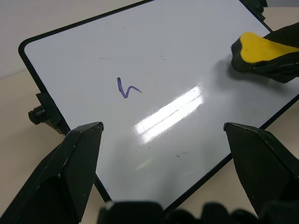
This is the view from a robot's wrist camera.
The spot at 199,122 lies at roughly 17.4 cm from the camera.
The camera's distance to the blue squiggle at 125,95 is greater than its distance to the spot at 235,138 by 7.5 cm.
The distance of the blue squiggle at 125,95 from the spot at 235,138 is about 10.5 cm.
